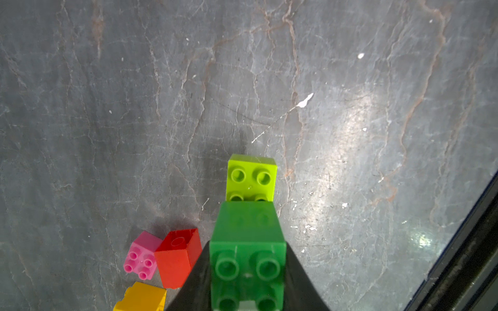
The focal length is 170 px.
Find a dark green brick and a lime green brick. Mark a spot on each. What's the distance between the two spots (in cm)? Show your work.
Dark green brick: pixel (247, 258), depth ≈ 7.1 cm
Lime green brick: pixel (252, 177), depth ≈ 11.1 cm
Gap in the image plane ≈ 2.6 cm
Depth gap = 11.1 - 7.1 = 4.0 cm
Straight-line distance = sqrt(gap in the image plane^2 + depth gap^2) = sqrt(2.6^2 + 4.0^2) = 4.8 cm
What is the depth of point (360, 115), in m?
0.16
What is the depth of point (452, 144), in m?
0.16
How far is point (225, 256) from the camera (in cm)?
6.8
